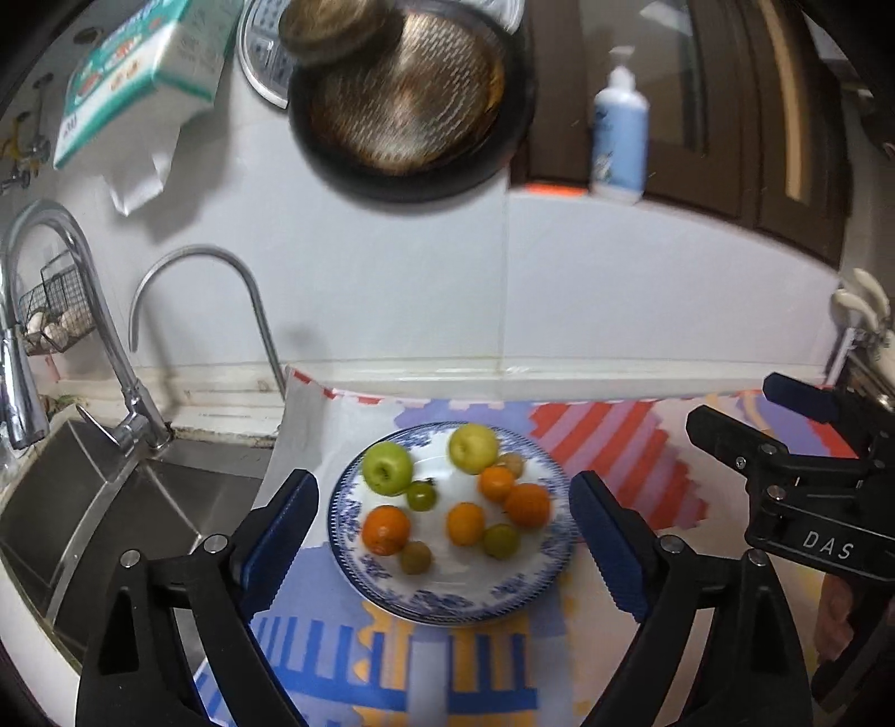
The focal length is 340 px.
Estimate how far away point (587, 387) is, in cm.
39.3
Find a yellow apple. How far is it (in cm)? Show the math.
Position in the image: (473, 445)
Edge pixels: (447, 449), (499, 449)
Size in the image = 499 - 447 = 52 px
Physical size ≈ 4.7 cm
Distance = focal length × physical size / size in the image = 340 × 4.7 / 52 = 30.7 cm
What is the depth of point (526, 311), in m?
0.360
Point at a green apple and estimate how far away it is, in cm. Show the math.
Position in the image: (386, 467)
Edge pixels: (377, 443), (398, 494)
Size in the image = √((398 - 377)² + (494 - 443)²) = 55 px
Physical size ≈ 4.9 cm
Distance = focal length × physical size / size in the image = 340 × 4.9 / 55 = 30.3 cm
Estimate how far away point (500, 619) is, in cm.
20.3
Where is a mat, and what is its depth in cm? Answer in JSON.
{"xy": [632, 464], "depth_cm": 32.3}
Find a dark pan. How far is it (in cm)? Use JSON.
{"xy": [408, 94], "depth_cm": 20.4}
